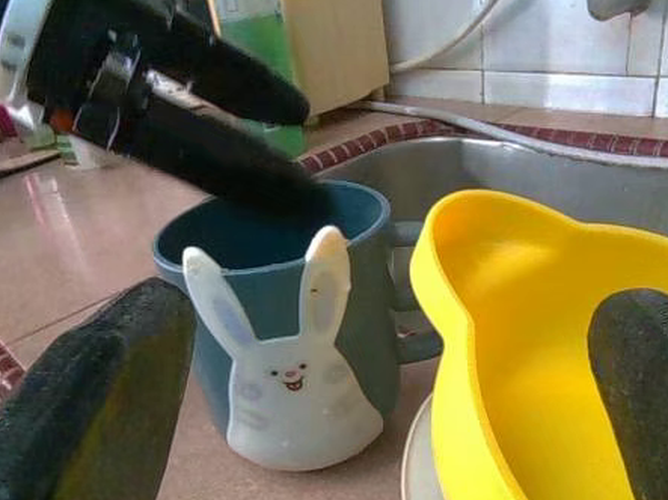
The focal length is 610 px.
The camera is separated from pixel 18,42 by 192 millimeters.
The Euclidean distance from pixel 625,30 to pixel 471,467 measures 557 millimeters.
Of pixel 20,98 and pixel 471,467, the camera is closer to pixel 471,467.
